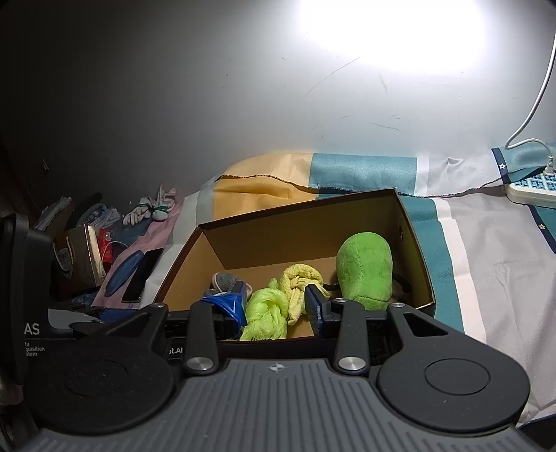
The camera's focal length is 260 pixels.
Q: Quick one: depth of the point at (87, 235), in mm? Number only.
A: 622
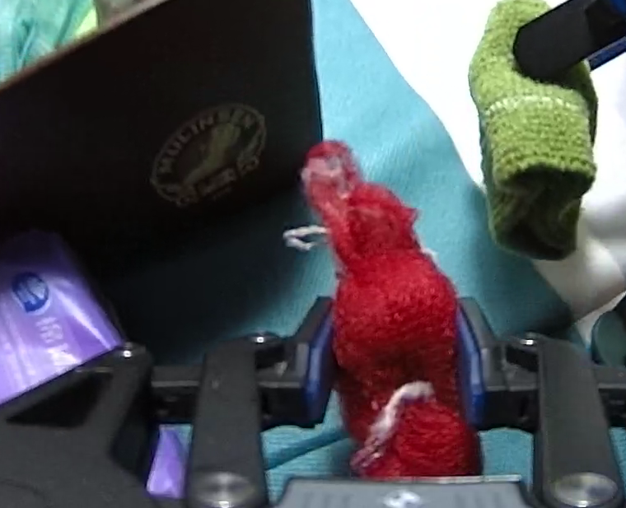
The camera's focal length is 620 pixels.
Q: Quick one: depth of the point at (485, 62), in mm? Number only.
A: 178
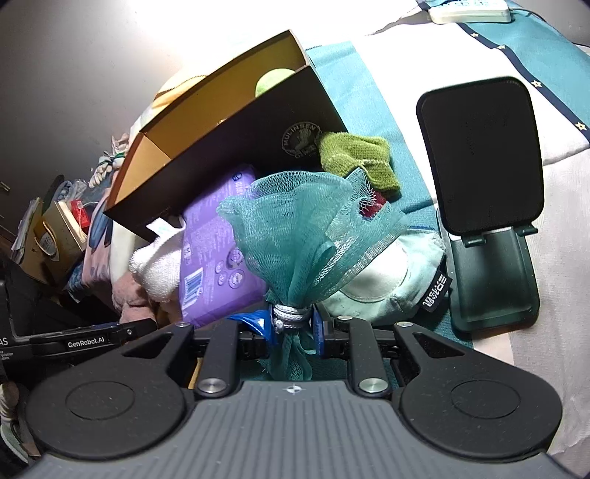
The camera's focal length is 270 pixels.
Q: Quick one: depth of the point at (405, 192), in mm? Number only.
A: 233
